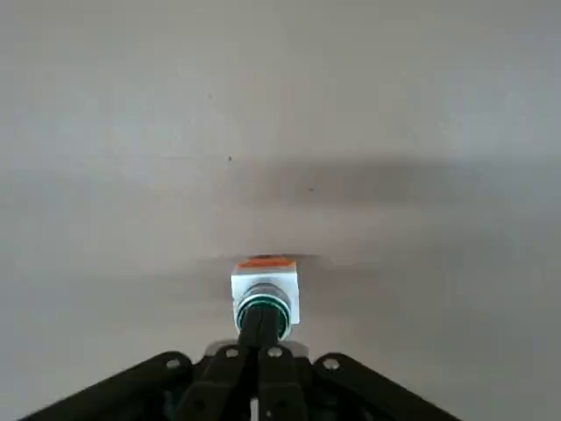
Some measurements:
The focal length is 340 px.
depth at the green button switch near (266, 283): 18.8 cm
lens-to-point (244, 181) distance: 22.3 cm
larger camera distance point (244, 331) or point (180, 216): point (180, 216)
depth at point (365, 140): 21.9 cm
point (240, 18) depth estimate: 20.6 cm
